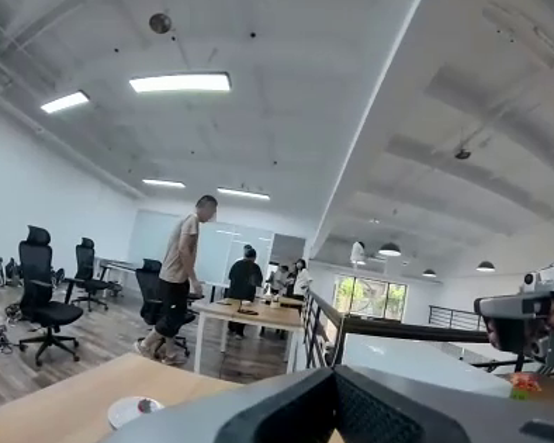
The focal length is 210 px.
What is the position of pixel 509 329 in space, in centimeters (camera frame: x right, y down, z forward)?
(31.5, 13.9, 15.6)

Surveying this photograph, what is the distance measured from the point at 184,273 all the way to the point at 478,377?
2325 mm

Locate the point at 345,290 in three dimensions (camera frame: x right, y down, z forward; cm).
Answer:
(200.9, 206.0, 589.3)

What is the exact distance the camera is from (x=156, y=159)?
598.6cm

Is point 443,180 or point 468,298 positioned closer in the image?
point 443,180

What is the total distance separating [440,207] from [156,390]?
593.2cm

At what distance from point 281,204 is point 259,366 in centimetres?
442.4

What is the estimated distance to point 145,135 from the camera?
481.9cm

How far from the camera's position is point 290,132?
390.4 centimetres

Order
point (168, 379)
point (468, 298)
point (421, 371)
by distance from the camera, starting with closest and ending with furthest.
point (421, 371)
point (168, 379)
point (468, 298)

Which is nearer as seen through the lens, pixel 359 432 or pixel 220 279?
pixel 359 432

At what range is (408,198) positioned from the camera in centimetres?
450.3

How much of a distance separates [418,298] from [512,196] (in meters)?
4.296

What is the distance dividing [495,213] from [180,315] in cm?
692.8

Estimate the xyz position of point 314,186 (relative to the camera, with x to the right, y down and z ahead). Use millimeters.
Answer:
(973, -961, 5696)

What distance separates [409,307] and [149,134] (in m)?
8.644

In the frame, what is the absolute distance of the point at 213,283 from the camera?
17.090ft

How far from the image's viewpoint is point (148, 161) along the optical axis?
612.0cm

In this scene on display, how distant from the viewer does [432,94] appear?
1934 millimetres

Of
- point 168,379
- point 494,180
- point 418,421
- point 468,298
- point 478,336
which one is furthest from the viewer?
point 468,298

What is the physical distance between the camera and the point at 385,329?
3.082 feet

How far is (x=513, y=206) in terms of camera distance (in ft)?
10.339

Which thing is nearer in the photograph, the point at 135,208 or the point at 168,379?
the point at 168,379
